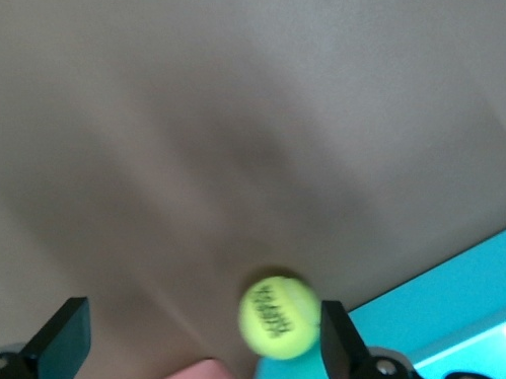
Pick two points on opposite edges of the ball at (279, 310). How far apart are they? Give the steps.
True size ~ 7.2 cm
Edges: (279, 276), (279, 360)
Size in the image = 360 - 276 = 84 px
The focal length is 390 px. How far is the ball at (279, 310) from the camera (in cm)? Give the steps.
Depth = focal length * true size / size in the image = 390 * 7.2 / 84 = 33.4 cm
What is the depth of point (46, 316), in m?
0.413
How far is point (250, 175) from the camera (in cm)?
34.5
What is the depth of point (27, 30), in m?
0.332
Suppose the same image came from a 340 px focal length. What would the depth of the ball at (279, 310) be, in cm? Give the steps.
Depth = focal length * true size / size in the image = 340 * 7.2 / 84 = 29.1 cm
